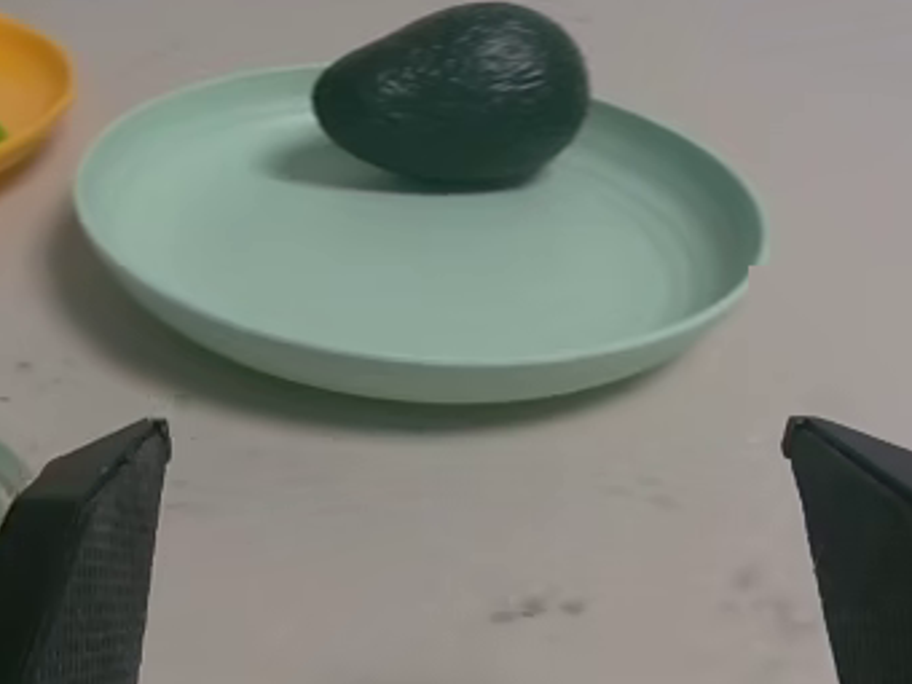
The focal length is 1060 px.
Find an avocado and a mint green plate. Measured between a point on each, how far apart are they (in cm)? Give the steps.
Avocado: at (468, 97), depth ≈ 29.4 cm
Mint green plate: at (331, 274), depth ≈ 27.6 cm
Offset in the image plane ≈ 6.3 cm
Depth offset = 29.4 − 27.6 = 1.8 cm
Total distance = √(offset in the image plane² + depth offset²) = √(6.3² + 1.8²) = 6.6 cm
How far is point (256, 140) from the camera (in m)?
0.326
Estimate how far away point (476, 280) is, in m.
0.279
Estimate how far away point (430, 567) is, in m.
0.201
